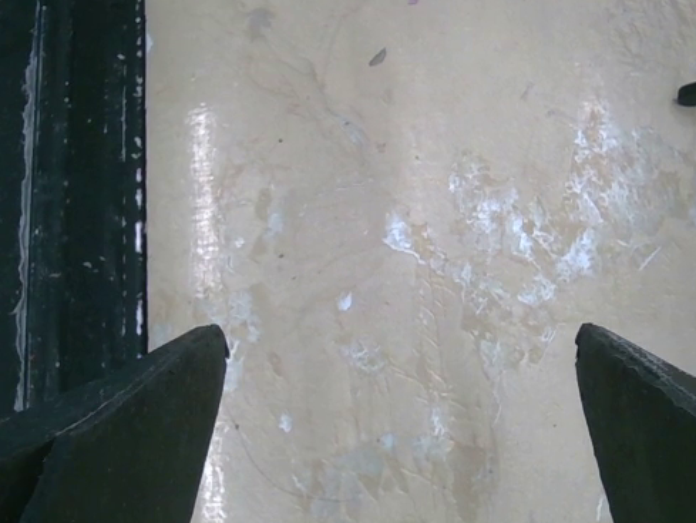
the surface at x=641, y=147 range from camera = 344 mm
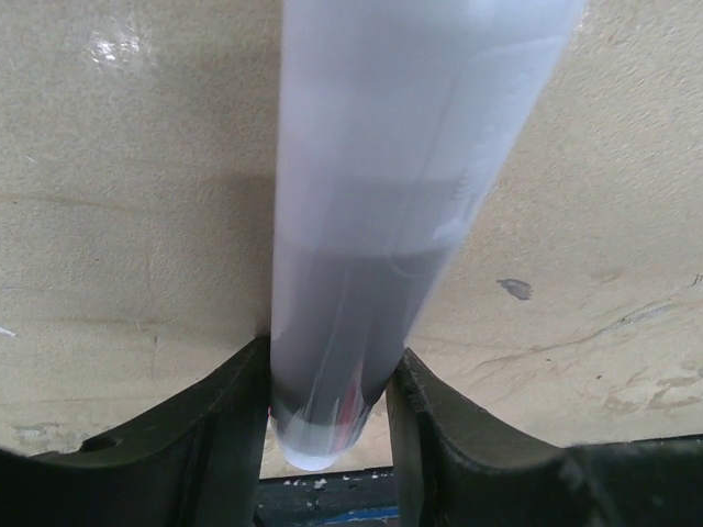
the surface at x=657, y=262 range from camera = 134 mm
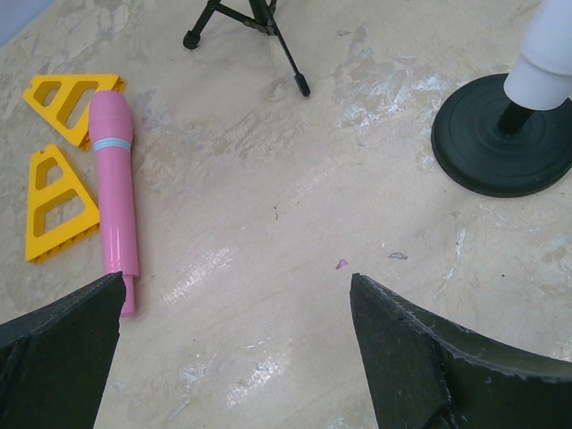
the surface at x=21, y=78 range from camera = 482 mm
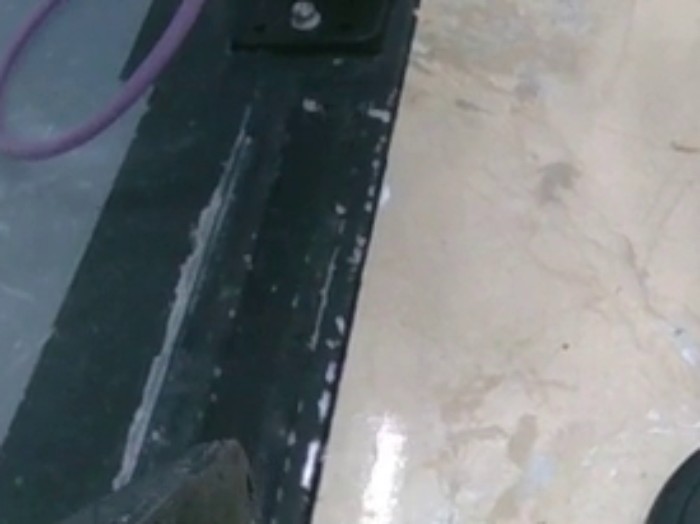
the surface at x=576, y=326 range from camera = 385 mm
